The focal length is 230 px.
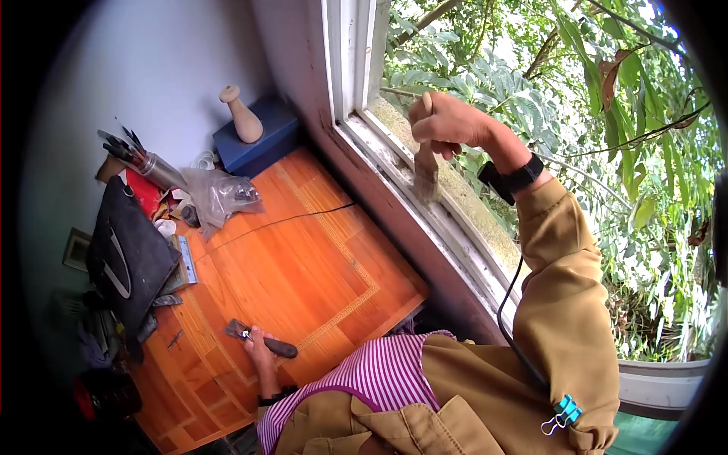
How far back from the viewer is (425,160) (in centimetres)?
32.5

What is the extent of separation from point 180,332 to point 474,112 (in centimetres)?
80.8

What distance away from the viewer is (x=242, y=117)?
1.215 feet

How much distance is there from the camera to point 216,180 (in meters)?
0.449

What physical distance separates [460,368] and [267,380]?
38.3 centimetres

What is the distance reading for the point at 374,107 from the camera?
1.548 feet

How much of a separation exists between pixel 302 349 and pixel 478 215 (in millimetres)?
473

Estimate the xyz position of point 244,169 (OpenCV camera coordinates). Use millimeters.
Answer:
(-315, -145, 483)

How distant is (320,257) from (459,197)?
32.4cm

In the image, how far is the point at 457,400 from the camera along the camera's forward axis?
13.0 cm

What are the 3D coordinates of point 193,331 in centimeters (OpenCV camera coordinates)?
(-48.0, 26.9, 42.9)

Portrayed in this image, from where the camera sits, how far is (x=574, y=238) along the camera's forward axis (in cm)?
19.7

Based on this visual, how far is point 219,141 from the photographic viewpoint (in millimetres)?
442

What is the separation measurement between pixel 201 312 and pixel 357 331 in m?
0.407

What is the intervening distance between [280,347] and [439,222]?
0.401m

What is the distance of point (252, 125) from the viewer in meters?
0.406

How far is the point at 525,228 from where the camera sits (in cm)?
25.3

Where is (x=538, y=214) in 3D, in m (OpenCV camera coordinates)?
(0.191, -0.018, 0.227)
